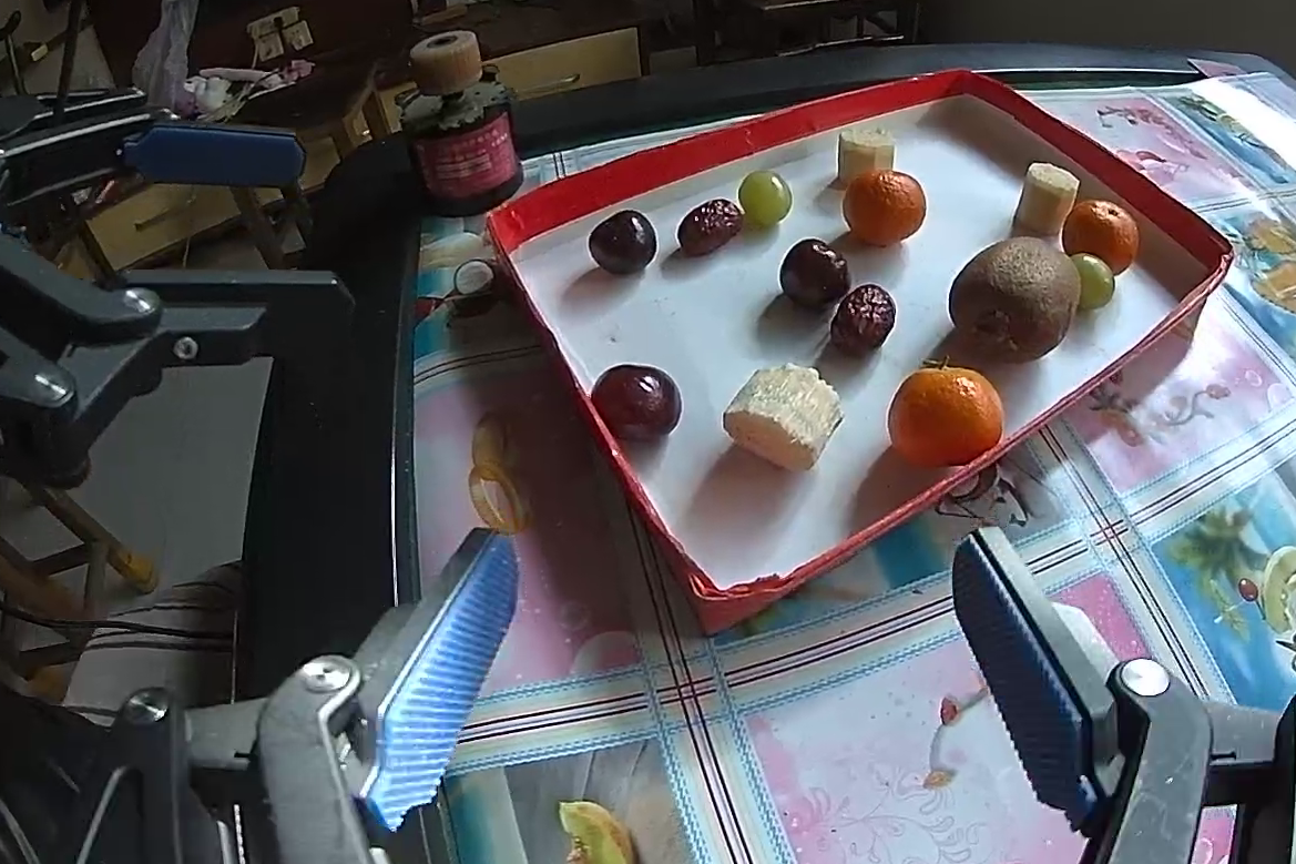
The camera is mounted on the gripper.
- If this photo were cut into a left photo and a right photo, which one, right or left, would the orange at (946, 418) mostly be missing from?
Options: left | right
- left
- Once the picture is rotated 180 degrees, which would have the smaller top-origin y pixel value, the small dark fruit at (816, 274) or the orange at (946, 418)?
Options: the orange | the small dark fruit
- the orange
